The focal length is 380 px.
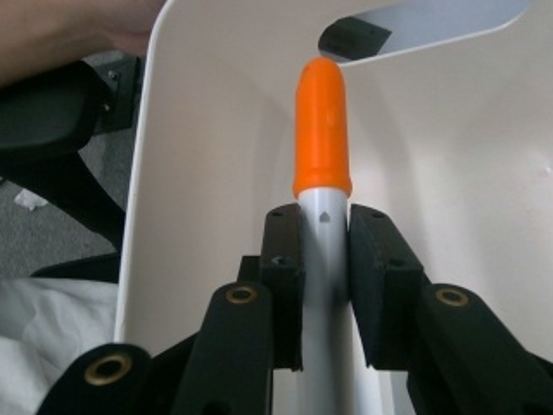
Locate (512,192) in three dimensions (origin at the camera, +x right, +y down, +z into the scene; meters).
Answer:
(0.129, -0.008, 0.200)

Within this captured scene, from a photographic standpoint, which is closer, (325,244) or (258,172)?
(325,244)

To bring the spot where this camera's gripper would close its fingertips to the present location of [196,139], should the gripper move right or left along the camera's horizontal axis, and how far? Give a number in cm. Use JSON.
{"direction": "left", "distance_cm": 3.8}

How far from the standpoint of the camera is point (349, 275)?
10.0 centimetres

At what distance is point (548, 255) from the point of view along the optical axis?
18.4cm

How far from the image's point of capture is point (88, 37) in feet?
0.88

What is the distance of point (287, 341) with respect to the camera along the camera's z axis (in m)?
0.08

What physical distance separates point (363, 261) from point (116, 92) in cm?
137.2

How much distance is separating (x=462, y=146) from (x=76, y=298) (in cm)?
34.9

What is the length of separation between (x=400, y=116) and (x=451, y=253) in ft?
0.26

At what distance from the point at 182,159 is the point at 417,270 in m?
0.07

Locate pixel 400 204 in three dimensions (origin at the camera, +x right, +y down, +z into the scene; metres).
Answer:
(0.071, -0.002, 0.215)

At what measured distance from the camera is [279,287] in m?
0.08

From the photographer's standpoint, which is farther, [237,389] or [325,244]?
[325,244]

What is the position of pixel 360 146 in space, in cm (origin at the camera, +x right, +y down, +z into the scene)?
(4.9, -3.5, 21.6)

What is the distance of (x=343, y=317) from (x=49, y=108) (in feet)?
0.95

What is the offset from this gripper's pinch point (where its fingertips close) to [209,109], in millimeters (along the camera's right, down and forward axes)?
(-36, -44, 24)

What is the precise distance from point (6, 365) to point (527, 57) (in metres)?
0.39

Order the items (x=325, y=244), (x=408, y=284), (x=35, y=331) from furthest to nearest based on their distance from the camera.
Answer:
(x=35, y=331) > (x=325, y=244) > (x=408, y=284)

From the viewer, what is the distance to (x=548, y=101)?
0.583 feet

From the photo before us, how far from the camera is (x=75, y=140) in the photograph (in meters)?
0.28

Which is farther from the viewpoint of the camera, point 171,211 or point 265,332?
point 171,211

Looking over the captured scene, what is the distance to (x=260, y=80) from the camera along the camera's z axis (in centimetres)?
16.0

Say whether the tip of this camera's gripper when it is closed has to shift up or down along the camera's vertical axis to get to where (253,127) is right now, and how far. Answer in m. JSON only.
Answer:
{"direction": "up", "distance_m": 0.044}

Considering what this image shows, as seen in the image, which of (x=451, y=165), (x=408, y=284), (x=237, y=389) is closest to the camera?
(x=237, y=389)

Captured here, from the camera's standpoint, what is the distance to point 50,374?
30.2cm

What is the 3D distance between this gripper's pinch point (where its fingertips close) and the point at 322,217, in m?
0.01
